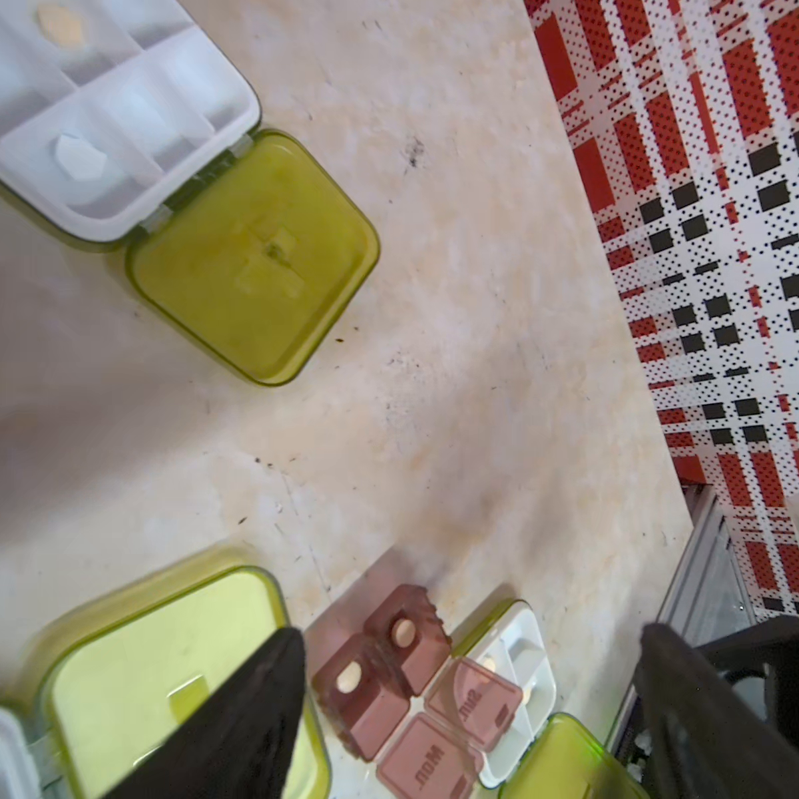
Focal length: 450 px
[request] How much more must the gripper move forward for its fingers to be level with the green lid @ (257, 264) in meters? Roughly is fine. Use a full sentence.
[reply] The remaining forward travel before the fingers are even with the green lid @ (257, 264) is 0.13 metres.
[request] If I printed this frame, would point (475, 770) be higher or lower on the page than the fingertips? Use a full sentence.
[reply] Point (475, 770) is lower in the frame.
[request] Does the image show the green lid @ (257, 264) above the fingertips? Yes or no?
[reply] Yes.
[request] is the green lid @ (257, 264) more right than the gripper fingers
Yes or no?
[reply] no
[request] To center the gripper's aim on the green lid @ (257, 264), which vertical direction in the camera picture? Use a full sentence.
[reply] In the wrist camera frame, the gripper points at the green lid @ (257, 264) by going up.
